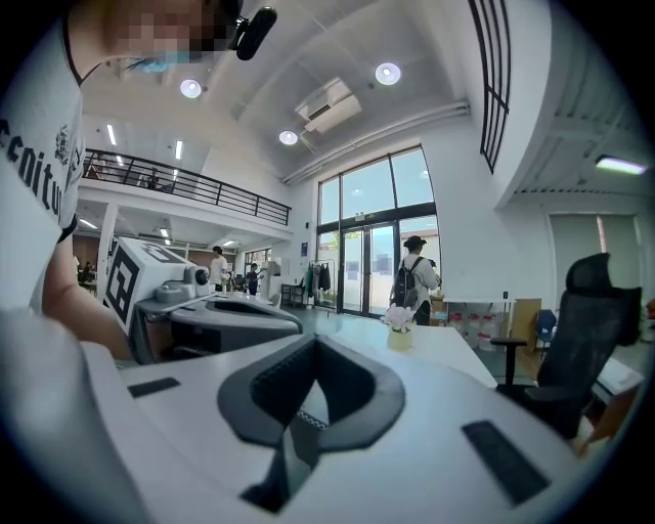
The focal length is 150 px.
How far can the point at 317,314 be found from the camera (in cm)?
402.3

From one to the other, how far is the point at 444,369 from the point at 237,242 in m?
6.22

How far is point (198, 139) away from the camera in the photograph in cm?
307.9

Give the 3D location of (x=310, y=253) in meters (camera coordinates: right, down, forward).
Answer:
(-0.347, -0.230, 4.713)

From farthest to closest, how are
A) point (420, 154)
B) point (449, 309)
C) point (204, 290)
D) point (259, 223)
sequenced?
1. point (259, 223)
2. point (420, 154)
3. point (449, 309)
4. point (204, 290)

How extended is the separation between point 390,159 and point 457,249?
9.378 ft

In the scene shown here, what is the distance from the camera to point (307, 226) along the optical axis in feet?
16.02

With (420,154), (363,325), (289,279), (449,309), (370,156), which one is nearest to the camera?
(363,325)

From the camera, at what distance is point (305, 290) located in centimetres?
455.8

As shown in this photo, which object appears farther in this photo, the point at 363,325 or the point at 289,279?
the point at 289,279

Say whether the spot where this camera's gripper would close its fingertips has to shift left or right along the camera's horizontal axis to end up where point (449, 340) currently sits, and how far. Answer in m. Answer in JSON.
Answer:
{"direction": "right", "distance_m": 0.696}

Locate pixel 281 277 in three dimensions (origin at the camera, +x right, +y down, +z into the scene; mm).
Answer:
(-1381, 593, 5229)

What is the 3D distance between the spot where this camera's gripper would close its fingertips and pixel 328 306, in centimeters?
458.8

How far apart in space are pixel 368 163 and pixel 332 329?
14.559ft

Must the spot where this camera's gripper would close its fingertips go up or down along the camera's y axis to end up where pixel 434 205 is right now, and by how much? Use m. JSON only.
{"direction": "up", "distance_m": 1.289}

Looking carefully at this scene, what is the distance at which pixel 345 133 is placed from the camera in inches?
145.83

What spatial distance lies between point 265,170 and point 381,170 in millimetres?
3852

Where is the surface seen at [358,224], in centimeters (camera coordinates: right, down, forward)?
(99.3, -97.6, 403.4)

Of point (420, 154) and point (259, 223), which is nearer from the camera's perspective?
point (420, 154)

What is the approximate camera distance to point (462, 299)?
6.876 ft

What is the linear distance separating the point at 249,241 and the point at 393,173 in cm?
527.2

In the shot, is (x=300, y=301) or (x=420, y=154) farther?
(x=300, y=301)

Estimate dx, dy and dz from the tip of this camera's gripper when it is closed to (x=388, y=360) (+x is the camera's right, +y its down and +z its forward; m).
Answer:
(0.271, 0.344, 0.416)

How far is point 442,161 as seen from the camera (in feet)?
8.50

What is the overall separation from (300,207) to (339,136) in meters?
2.58

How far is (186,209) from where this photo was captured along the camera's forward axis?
3.09 m

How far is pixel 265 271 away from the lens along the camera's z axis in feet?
17.37
